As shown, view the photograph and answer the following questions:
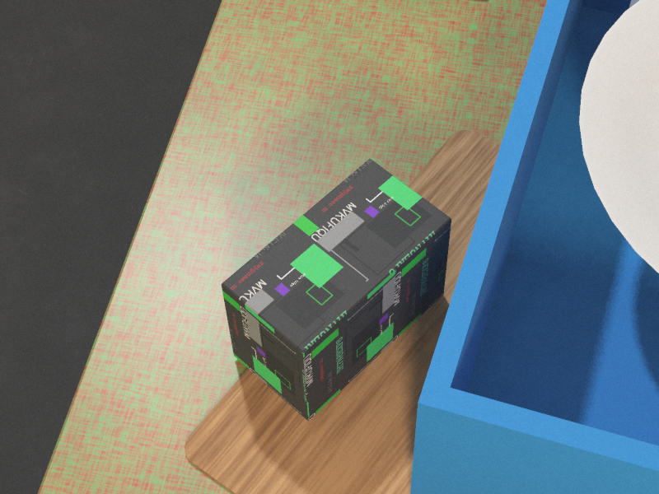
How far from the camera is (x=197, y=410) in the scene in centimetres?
70.4

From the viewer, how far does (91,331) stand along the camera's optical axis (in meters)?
1.508

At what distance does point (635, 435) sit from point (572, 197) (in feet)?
0.537

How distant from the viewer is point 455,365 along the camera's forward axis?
1.899 ft

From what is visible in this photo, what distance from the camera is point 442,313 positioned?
0.734 meters

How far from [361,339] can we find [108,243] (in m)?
0.949

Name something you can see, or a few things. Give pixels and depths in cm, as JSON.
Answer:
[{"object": "box", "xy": [337, 287], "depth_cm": 65.1}]

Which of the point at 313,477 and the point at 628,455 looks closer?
the point at 628,455

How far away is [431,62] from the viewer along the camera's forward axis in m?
0.847

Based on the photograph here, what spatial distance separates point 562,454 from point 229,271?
0.875 feet

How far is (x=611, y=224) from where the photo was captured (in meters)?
0.763

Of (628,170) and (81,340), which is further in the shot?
(81,340)

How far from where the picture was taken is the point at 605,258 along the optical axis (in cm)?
74.9

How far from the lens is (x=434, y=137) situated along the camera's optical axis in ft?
2.660

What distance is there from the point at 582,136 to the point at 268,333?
20.4cm

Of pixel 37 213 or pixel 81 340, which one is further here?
pixel 37 213

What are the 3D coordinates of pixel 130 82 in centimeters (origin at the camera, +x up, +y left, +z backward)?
(22.9, 27.7, -173.0)

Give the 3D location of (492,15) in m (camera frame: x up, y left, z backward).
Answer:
(0.163, -0.114, -0.870)
